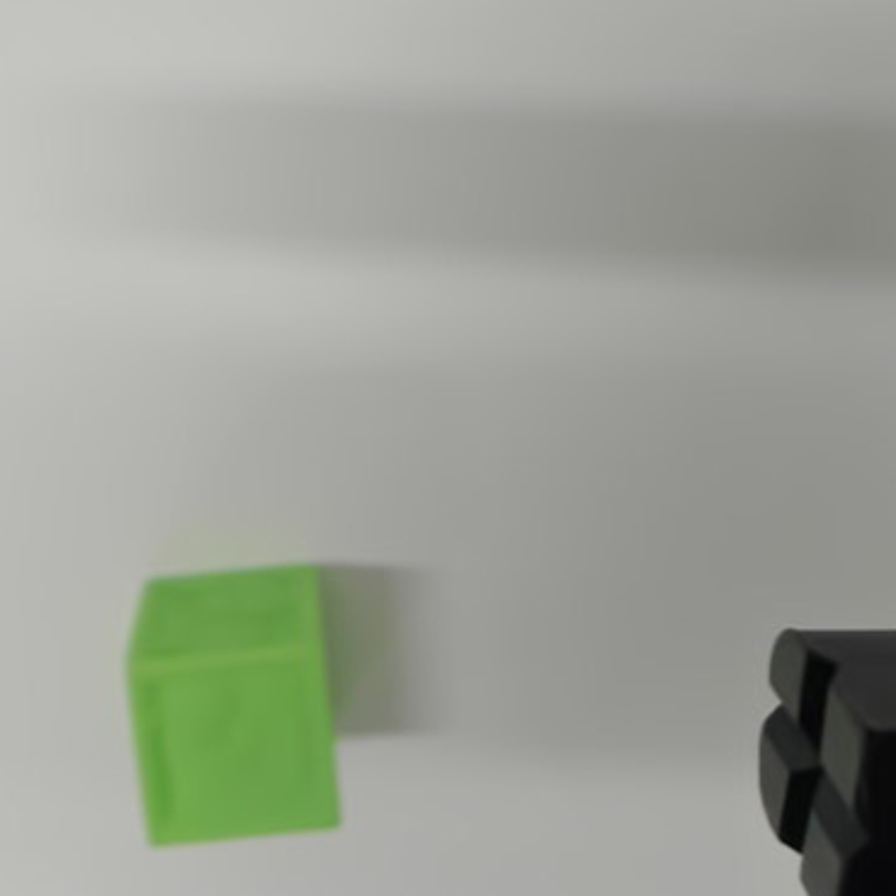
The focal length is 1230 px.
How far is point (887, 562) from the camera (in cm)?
37.2
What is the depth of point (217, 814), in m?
0.333
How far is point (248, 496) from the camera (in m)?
0.366
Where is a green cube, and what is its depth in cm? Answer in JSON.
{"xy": [229, 681], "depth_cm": 32.5}
